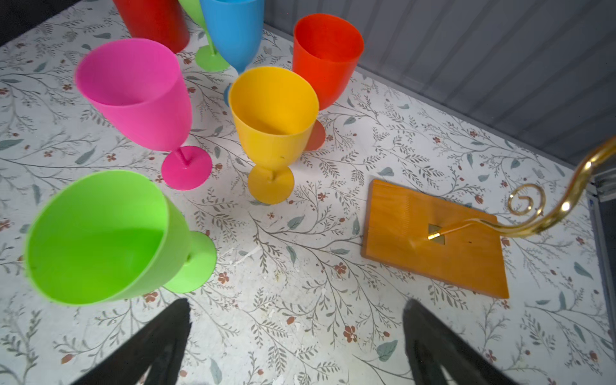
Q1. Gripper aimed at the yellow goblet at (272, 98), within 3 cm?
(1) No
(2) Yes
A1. 1

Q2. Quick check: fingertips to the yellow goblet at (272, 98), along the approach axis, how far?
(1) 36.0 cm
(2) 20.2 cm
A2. 2

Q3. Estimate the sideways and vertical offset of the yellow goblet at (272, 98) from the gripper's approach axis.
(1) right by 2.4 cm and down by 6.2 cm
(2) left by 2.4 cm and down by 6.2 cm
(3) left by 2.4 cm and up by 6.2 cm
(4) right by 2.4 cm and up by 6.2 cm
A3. 3

